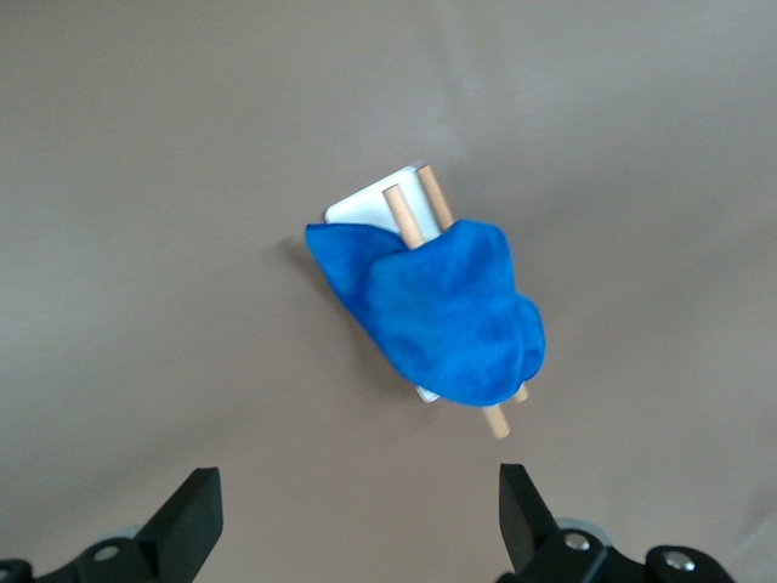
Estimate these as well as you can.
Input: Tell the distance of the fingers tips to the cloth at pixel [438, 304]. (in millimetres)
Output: 212 millimeters in a straight line.
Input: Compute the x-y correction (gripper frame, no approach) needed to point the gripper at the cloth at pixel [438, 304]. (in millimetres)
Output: Go 46 millimeters right and 39 millimeters up.
